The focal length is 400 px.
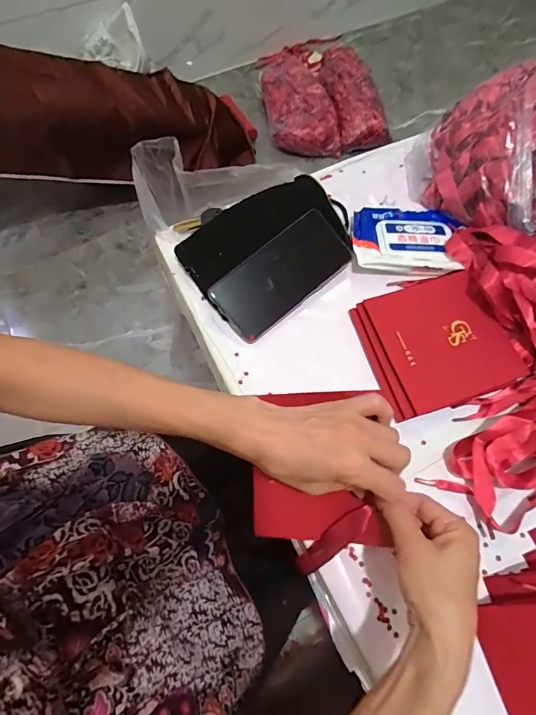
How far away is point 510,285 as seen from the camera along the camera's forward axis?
0.444m

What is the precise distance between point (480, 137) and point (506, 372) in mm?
279

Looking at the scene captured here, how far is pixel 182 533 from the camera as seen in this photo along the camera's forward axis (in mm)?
504

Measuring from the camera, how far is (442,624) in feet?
0.876

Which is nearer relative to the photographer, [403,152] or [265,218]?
[265,218]

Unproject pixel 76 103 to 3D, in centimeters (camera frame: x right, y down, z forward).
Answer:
(-59.1, -78.2, 123.9)

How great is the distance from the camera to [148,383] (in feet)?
1.042

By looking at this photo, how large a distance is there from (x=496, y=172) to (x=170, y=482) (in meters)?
0.534

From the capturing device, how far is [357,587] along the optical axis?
0.373 m

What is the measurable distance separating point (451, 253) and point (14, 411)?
0.480 metres

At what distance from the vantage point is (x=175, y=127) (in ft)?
4.431

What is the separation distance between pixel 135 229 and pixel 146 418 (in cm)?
133.6

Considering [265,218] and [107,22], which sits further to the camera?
[107,22]

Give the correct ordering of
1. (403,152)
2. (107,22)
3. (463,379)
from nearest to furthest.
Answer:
(463,379) < (403,152) < (107,22)

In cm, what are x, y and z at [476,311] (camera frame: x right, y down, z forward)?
(23.8, -5.2, 45.9)

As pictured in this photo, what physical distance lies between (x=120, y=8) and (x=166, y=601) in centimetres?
175.0

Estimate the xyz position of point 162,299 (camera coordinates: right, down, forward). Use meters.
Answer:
(-0.367, -0.203, 1.395)

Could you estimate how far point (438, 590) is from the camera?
0.917ft

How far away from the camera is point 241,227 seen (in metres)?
0.476

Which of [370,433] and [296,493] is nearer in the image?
[370,433]

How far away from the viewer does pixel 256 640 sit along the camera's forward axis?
19.47 inches

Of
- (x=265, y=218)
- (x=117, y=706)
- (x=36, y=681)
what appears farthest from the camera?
(x=265, y=218)

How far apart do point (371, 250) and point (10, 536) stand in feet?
1.598
